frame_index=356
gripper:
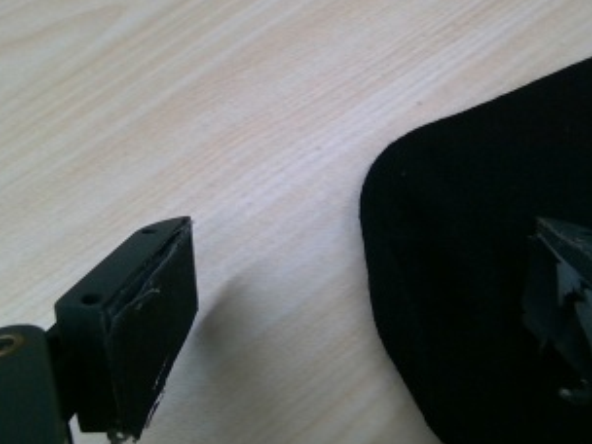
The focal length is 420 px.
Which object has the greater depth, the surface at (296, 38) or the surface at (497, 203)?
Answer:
The surface at (296, 38).
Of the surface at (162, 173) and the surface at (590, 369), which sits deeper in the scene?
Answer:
The surface at (162, 173) is further away.
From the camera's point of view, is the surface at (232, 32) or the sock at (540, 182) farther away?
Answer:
The surface at (232, 32), by depth.
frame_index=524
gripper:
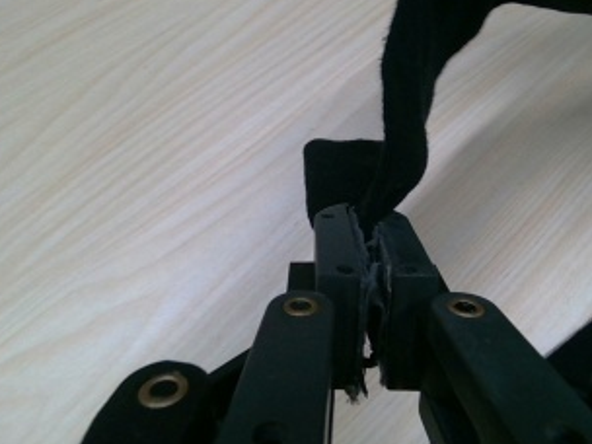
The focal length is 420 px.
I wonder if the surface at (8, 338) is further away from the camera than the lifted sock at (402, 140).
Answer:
Yes
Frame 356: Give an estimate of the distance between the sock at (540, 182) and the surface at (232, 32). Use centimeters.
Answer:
I'd say 11.3 cm.
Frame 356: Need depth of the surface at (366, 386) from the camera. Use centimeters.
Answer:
9.8 cm or so.
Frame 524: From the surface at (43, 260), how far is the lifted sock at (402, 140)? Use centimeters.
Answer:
I get 18.0 cm.
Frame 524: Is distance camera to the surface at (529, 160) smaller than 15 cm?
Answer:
No
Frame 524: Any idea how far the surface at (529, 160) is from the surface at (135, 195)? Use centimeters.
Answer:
Looks like 20.0 cm.
